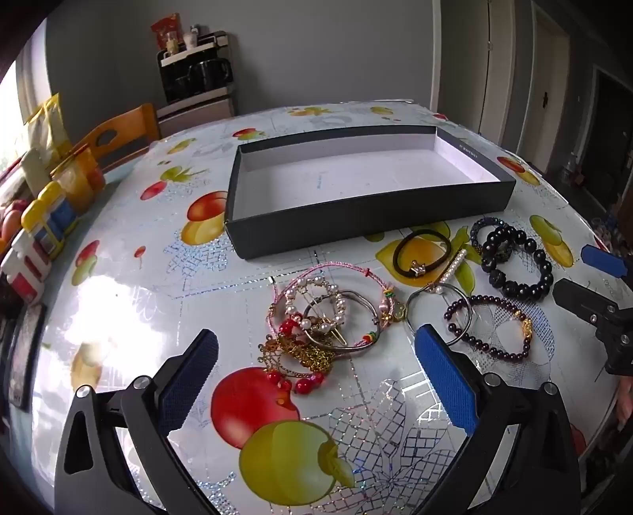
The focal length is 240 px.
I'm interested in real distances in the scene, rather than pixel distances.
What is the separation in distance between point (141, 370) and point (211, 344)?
0.307 feet

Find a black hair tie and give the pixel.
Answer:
(421,253)

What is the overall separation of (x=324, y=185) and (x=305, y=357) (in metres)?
0.19

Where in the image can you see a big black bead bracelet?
[529, 290]

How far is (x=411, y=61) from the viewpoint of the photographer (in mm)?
1079

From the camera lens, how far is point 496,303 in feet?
0.47

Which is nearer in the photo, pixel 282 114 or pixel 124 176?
pixel 124 176

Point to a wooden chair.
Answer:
(118, 134)

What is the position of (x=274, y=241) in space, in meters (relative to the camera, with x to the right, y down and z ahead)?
(-0.033, -0.016, 0.186)

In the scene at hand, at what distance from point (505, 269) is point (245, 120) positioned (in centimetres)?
60.4

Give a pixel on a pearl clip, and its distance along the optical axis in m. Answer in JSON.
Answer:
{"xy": [452, 263], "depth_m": 0.170}

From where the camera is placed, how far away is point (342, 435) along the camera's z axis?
0.10 meters

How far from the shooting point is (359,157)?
303 millimetres

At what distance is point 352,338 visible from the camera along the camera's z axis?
5.66 inches

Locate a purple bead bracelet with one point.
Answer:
[499,353]

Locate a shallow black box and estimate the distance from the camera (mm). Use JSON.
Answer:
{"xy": [355, 214], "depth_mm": 183}

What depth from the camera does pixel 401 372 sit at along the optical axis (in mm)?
125

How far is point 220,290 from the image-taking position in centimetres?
17.6

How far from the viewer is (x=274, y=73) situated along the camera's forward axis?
1.05 m

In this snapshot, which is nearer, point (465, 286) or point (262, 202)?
point (465, 286)

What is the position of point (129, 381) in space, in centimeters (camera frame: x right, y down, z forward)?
(-13.6, 8.7, 12.3)

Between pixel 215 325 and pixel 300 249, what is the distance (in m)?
0.09
